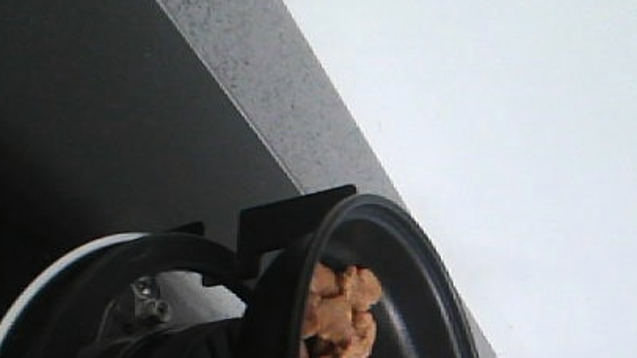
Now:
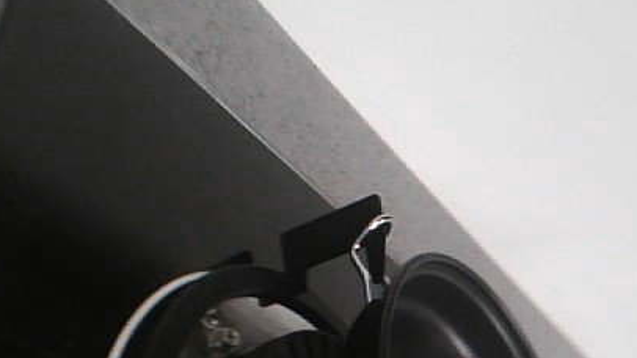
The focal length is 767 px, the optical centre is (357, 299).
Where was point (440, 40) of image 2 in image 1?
[445, 47]
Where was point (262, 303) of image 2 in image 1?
[205, 282]
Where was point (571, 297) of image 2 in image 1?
[524, 341]
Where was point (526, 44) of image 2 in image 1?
[532, 71]
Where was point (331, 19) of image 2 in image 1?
[336, 0]
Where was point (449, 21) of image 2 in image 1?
[458, 29]
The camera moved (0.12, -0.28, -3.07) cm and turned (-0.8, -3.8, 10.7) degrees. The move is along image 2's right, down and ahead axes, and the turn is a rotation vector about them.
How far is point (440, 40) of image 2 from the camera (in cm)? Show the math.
Same point in image 1: (445, 47)
Lens distortion: small
Without the rotation = (445, 47) rotated by (0.8, 3.8, -10.7) degrees = (447, 16)
Parallax in y = 16 - 40 = -24 px
Pixels from centre = 16 - 299 = -283 px
Depth = (focal length · move down - pixels from centre · move ahead) / parallax = (767 · (-0.28) - (-283) · (-3.07)) / (-24) = (-214.76 - 868.81) / (-24) = -1083.57 / (-24) = 45.1 cm
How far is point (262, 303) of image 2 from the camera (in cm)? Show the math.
Same point in image 1: (205, 282)
Lens distortion: small
Without the rotation = (205, 282) rotated by (0.8, 3.8, -10.7) degrees = (255, 295)
Parallax in y = 295 - 303 = -8 px, too small to triangulate
Estimated depth ≈ 31.4 cm
